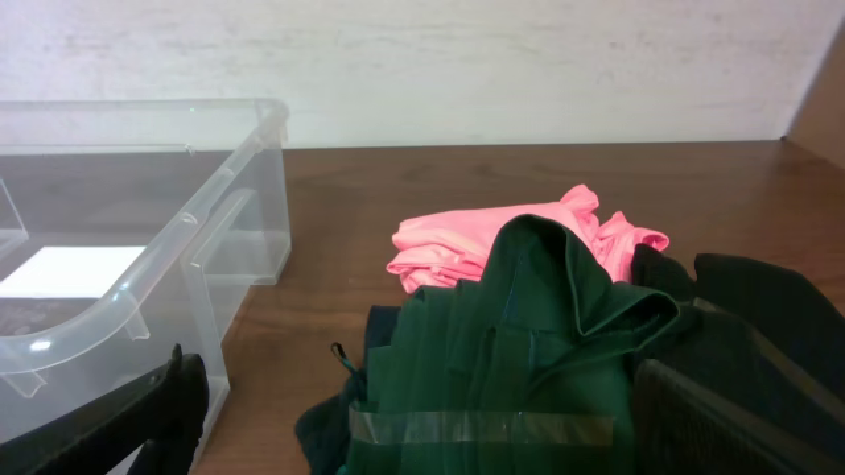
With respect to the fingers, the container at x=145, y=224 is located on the left.
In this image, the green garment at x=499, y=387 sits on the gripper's right.
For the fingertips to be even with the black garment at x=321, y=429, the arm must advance eleven centimetres.
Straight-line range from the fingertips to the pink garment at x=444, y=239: twenty-six centimetres.
